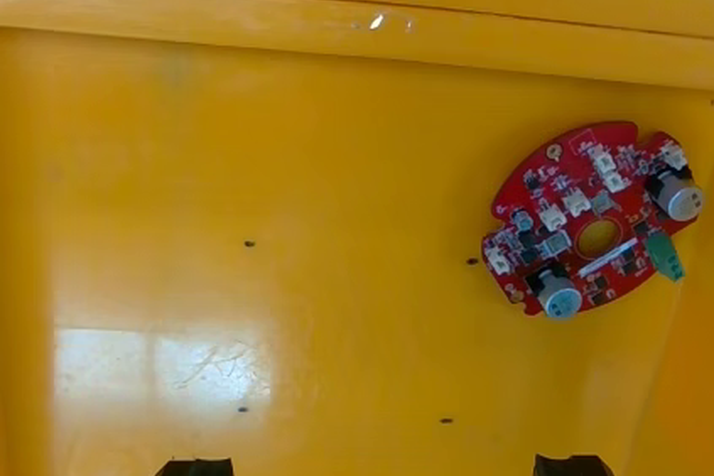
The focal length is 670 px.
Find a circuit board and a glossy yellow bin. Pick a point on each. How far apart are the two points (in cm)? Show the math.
Circuit board: pixel (549, 213), depth ≈ 26.5 cm
Glossy yellow bin: pixel (274, 10), depth ≈ 18.1 cm
Gap across the image ≈ 11.3 cm
Depth gap = 26.5 - 18.1 = 8.4 cm
Straight-line distance = √(gap across the image² + depth gap²) = √(11.3² + 8.4²) = 14.1 cm
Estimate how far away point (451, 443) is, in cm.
32.2
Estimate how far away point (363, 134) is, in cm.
26.2
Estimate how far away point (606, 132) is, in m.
0.257
